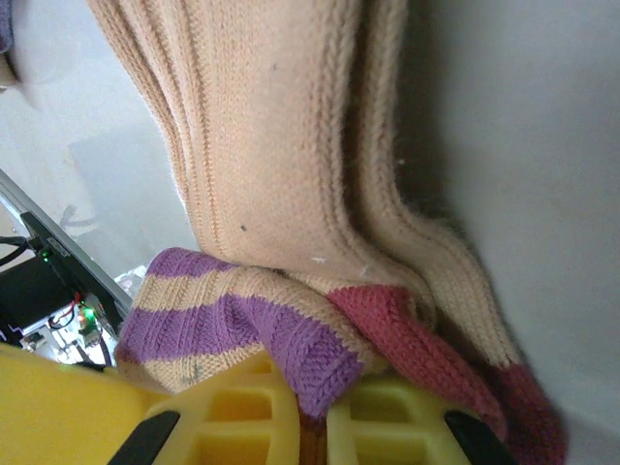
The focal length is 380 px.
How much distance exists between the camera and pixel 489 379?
0.073 meters

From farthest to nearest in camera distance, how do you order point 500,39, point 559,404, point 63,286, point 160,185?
point 63,286 > point 160,185 > point 559,404 > point 500,39

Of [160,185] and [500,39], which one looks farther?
[160,185]

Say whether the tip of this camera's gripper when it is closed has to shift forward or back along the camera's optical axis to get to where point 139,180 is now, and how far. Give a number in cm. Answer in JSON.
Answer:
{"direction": "forward", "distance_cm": 6.1}

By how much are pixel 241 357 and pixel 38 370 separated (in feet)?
0.156

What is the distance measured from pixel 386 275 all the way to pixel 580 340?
0.032m

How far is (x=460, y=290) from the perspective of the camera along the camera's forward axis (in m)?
0.068

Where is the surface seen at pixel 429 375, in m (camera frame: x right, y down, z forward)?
(0.021, 0.025, 0.066)

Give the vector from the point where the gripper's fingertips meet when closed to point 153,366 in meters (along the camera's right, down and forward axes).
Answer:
(-0.042, 0.001, 0.005)

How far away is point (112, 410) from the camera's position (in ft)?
0.295

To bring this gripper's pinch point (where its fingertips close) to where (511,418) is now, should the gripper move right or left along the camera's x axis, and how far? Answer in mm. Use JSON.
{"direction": "right", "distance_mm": 38}

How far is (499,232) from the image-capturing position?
0.061m

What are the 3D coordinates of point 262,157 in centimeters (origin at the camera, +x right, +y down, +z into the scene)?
(-0.8, -1.2, 6.2)

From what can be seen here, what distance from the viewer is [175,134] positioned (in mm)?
85

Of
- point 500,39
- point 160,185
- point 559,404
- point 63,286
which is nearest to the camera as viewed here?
point 500,39

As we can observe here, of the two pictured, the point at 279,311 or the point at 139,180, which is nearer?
the point at 279,311

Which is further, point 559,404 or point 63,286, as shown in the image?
point 63,286

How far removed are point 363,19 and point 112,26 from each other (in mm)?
58

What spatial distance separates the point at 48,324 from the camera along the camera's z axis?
0.395 metres

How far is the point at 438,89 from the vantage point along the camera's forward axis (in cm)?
5.7

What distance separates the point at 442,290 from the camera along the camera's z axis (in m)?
0.070

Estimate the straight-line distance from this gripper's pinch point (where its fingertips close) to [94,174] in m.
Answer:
0.162

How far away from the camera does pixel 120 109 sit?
0.444 ft

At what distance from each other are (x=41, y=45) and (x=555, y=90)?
0.190 metres

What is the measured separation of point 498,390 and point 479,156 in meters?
0.046

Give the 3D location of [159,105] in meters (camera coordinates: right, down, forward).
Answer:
(-0.033, -0.028, 0.083)

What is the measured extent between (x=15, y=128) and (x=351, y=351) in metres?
0.316
